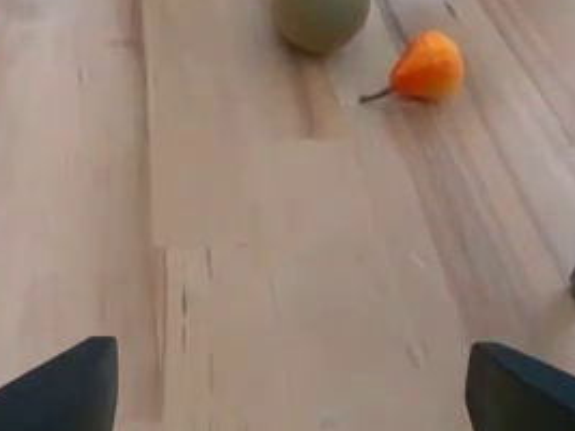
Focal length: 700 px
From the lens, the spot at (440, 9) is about 43.2 cm away.
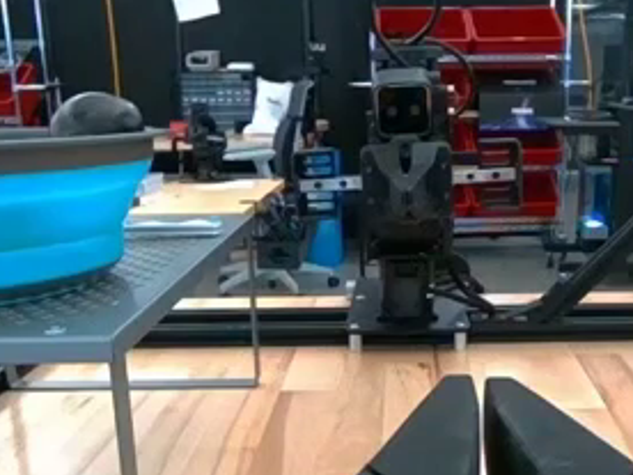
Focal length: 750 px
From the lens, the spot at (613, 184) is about 353.1 cm away.
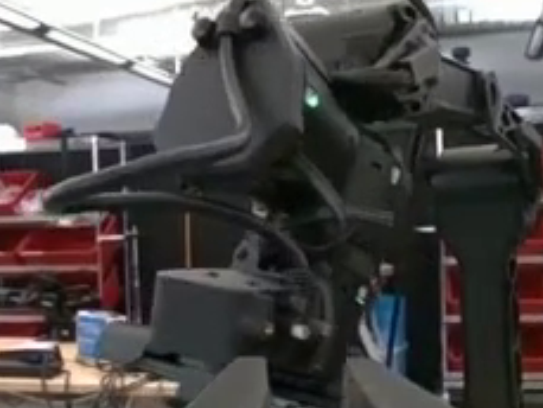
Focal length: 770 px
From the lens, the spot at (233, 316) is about 28.6 cm away.
